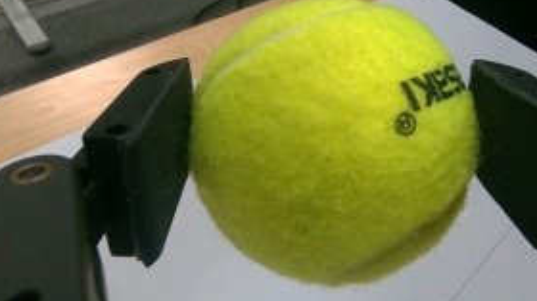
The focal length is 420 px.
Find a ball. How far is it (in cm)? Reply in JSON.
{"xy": [332, 140], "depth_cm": 8.3}
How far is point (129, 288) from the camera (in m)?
0.269
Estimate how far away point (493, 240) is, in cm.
33.9
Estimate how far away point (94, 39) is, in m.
1.418
